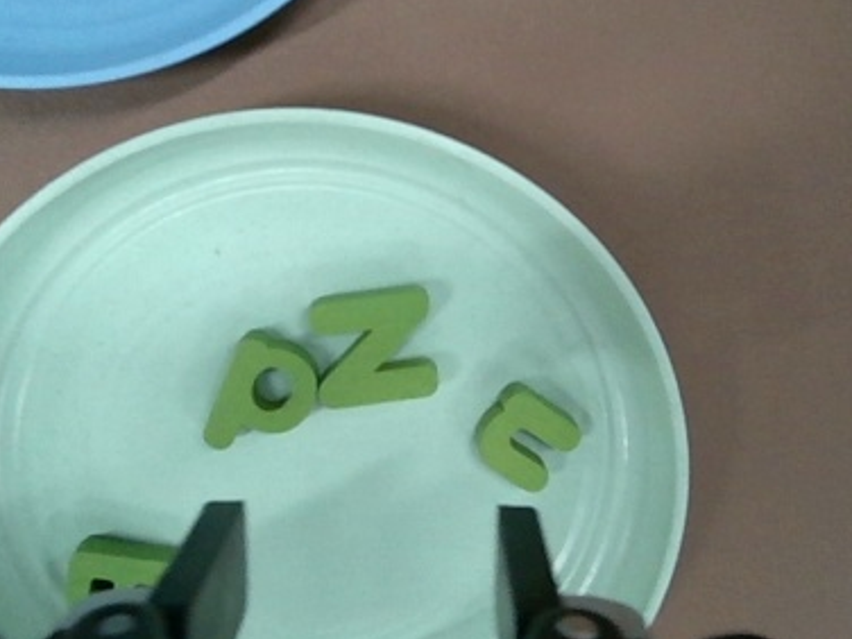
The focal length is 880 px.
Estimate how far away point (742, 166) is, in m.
0.23
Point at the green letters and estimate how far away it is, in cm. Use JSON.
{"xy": [350, 365], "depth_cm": 22.7}
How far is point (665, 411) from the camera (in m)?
0.22
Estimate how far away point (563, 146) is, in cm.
23.0
